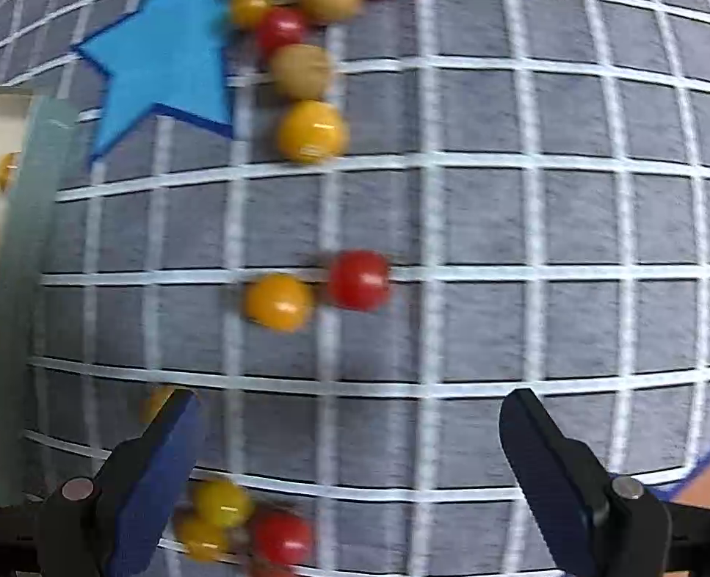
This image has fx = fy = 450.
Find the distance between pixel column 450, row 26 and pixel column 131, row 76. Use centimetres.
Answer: About 15.7cm.
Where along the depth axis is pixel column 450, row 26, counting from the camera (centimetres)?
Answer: About 16.7cm.
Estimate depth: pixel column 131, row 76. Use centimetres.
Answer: About 19.2cm.
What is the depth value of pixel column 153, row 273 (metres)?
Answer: About 0.185m.
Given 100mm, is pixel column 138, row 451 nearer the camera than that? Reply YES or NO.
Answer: YES.
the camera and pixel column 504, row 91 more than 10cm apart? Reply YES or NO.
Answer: YES.
